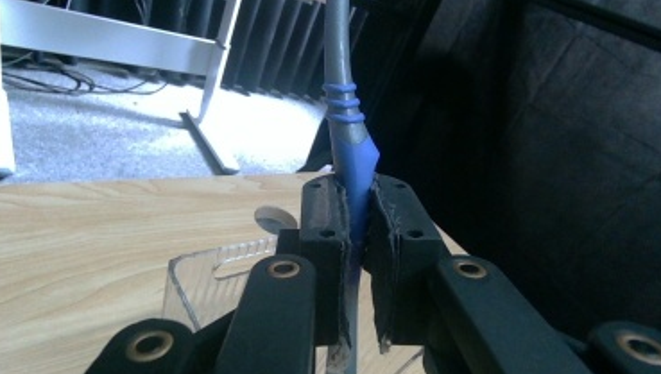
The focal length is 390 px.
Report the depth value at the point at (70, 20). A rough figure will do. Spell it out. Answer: four feet
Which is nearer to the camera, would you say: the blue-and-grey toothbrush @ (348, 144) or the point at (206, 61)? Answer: the blue-and-grey toothbrush @ (348, 144)
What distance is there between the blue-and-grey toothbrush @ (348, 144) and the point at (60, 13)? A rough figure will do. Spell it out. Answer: five feet
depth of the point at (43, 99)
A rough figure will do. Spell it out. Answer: five feet
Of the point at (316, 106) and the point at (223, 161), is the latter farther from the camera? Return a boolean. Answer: false
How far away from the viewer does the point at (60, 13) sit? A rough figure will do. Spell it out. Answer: four feet
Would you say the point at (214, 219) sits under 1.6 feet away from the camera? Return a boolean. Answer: true
